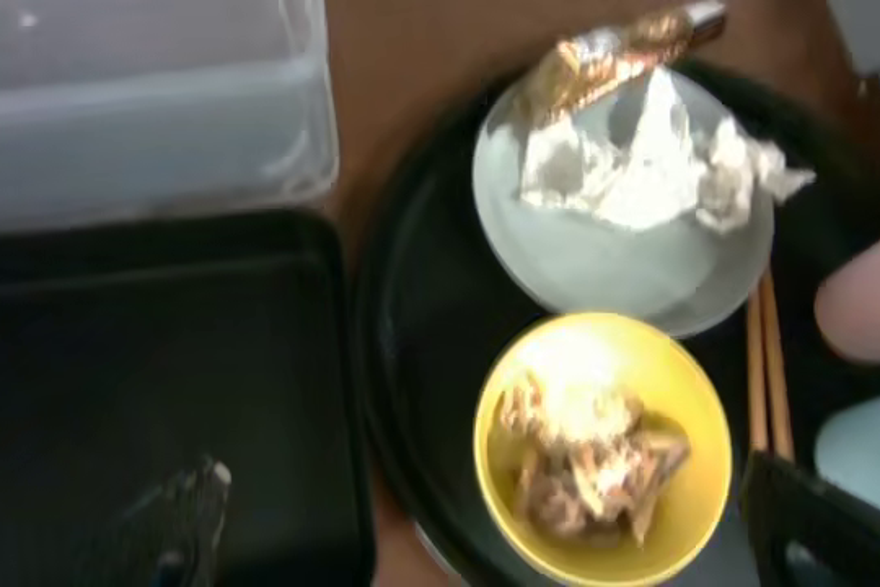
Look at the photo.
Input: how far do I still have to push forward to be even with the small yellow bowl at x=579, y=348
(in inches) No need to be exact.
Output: 6 inches
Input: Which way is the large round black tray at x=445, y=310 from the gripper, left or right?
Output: left
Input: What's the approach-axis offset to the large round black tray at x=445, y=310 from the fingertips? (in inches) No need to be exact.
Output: 8 inches
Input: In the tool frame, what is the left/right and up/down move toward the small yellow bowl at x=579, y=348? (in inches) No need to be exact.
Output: right 2 inches and down 3 inches
